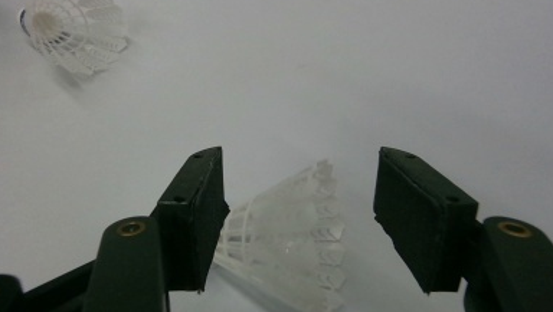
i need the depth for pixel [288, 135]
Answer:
18.5 centimeters
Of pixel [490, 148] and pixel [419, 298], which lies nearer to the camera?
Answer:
Pixel [419, 298]
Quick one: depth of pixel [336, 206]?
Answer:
16.2 centimeters
